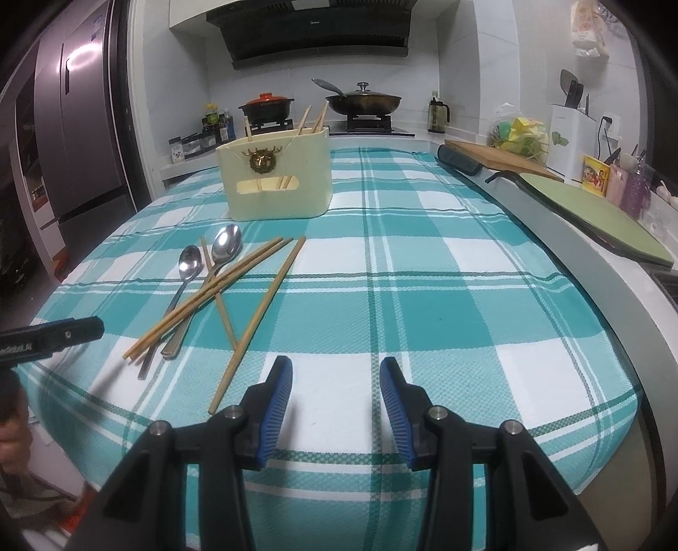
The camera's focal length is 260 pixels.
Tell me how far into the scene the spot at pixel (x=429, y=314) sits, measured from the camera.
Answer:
20.7 centimetres.
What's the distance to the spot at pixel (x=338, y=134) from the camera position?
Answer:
82.0 centimetres.
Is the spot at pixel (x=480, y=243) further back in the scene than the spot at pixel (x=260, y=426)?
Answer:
Yes.
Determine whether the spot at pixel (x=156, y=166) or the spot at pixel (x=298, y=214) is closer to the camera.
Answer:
The spot at pixel (x=298, y=214).
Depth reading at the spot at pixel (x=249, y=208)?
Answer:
36.6 centimetres.
